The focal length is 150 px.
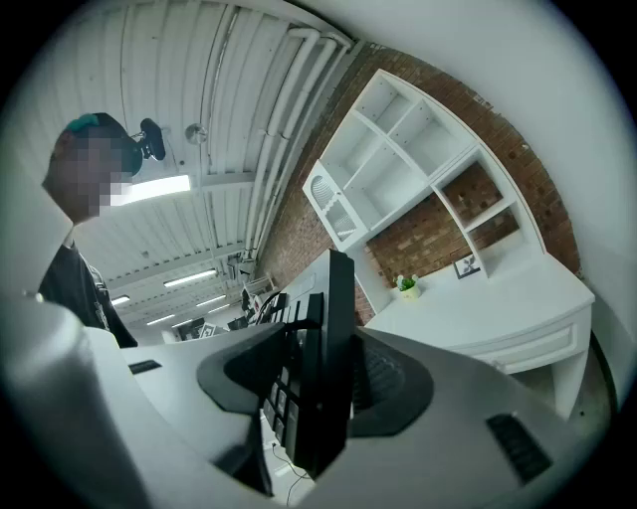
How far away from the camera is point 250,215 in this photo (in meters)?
2.127

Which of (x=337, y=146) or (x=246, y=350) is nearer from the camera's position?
(x=246, y=350)

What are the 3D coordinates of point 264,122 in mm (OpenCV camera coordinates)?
(-602, -1421, 1307)

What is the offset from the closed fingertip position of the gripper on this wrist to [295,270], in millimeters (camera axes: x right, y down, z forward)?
(-380, 268, 2319)

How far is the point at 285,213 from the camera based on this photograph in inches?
86.74

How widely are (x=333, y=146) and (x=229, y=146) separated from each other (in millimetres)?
1310

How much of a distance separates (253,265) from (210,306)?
92.72 inches

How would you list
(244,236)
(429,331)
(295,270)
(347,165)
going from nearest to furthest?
(429,331) → (347,165) → (295,270) → (244,236)

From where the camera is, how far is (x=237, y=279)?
4.401 meters

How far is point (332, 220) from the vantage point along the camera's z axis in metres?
1.058

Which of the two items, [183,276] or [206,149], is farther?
[183,276]

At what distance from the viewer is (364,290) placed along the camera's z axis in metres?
1.004

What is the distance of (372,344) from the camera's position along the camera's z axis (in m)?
0.078

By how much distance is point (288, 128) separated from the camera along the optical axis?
1.170 m

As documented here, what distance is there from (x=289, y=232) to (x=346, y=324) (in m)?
2.235

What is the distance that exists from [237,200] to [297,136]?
1.446 meters

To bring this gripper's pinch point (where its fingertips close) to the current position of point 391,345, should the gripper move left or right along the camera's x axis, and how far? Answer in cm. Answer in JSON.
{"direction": "right", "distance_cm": 4.8}

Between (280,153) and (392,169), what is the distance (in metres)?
1.156

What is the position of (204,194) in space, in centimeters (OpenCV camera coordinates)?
(-159.4, -79.6, 173.1)

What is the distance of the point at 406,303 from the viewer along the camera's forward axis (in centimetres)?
85.8

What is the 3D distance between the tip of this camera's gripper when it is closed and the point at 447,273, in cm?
101.0

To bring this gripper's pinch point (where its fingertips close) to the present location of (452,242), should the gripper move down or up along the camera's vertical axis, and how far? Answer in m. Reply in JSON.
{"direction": "up", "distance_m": 0.110}

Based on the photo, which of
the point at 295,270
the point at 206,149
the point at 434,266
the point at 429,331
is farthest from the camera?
the point at 295,270

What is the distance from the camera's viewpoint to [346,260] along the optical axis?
0.364 feet

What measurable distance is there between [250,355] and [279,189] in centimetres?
216.0

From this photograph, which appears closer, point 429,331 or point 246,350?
point 246,350

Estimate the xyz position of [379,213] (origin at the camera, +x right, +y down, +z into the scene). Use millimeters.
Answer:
(433, -272, 1012)
